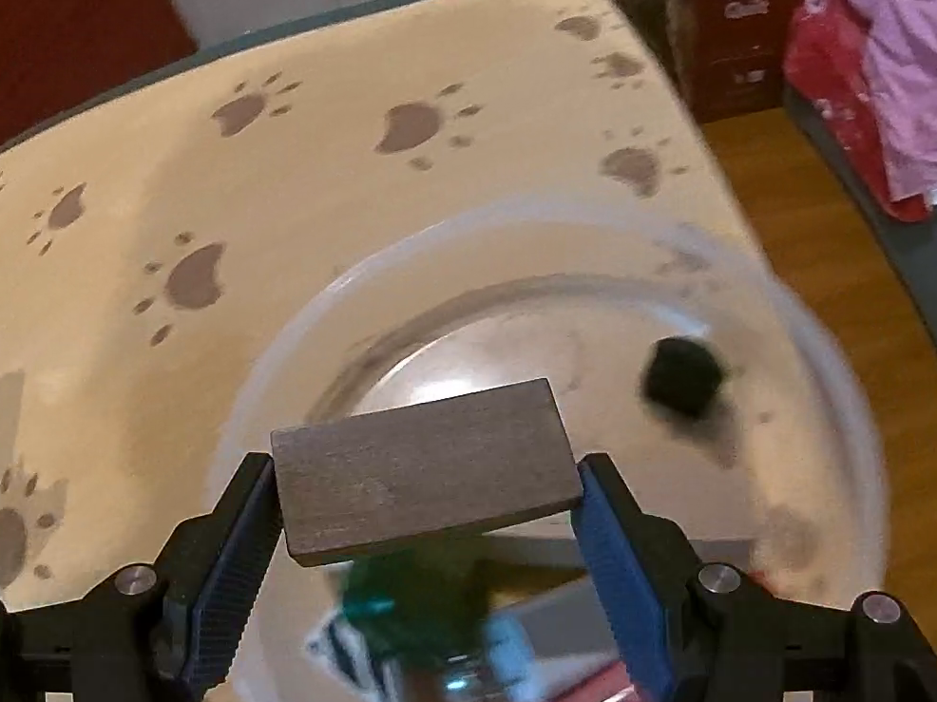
what depth is the block located at column 378, row 481 at
Measure in inches. Return JSON. Answer: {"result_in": 4.4}
Along whichever side is longest, how long is the block located at column 378, row 481, in inches? Return JSON. Answer: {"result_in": 2.3}
